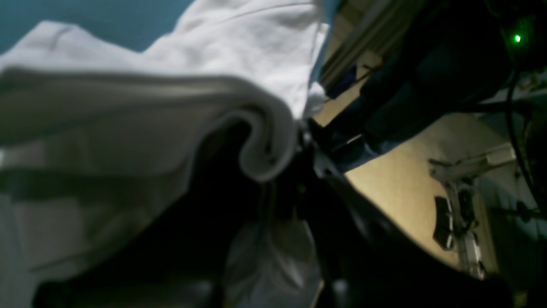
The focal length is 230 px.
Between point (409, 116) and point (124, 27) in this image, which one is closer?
point (124, 27)

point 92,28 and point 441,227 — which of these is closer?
point 92,28

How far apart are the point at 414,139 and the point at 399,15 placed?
1.322 metres

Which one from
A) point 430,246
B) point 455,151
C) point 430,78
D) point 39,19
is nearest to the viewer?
point 39,19

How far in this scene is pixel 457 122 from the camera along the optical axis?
82.07 inches

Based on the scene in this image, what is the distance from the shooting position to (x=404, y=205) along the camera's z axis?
4.508 feet

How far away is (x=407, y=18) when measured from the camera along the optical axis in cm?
57.5

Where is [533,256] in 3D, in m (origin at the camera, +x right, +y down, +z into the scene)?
(2.022, 0.794, 1.788)

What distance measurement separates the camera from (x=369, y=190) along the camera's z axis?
4.253 ft

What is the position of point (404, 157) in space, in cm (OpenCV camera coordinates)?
(84.4, 0.4, 154.8)

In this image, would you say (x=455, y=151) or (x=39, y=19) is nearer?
(x=39, y=19)

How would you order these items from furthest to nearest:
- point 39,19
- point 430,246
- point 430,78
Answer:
point 430,246 → point 430,78 → point 39,19

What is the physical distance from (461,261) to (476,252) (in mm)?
96

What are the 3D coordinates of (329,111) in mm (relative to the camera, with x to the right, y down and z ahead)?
(307, -266, 1384)

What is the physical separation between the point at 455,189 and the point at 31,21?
2042mm

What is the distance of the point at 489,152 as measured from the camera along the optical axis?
1.391 meters

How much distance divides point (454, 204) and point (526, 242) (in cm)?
94.4

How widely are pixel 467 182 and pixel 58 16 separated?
2147 mm

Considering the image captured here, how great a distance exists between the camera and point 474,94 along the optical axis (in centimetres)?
55.9

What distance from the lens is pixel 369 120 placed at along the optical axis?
2.727ft

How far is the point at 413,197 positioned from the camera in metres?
1.431

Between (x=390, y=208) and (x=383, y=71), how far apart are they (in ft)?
2.778

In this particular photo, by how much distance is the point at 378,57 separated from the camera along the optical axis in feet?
2.284
